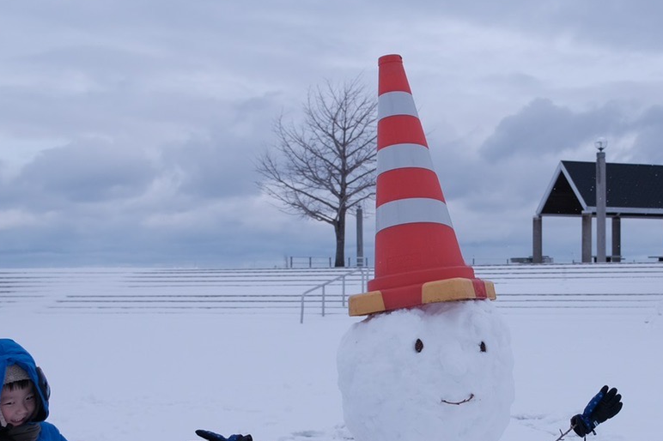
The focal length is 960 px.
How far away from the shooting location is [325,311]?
23.8 m

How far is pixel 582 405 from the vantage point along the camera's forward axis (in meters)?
9.78

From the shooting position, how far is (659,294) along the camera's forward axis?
22.6 metres

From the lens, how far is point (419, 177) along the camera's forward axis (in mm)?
4045

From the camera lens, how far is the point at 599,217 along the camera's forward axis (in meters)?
31.3

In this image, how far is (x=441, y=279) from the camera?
3.85 meters

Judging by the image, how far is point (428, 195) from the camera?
4.02 meters

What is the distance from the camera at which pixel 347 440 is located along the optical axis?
8.33 meters

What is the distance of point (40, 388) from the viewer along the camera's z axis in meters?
3.64
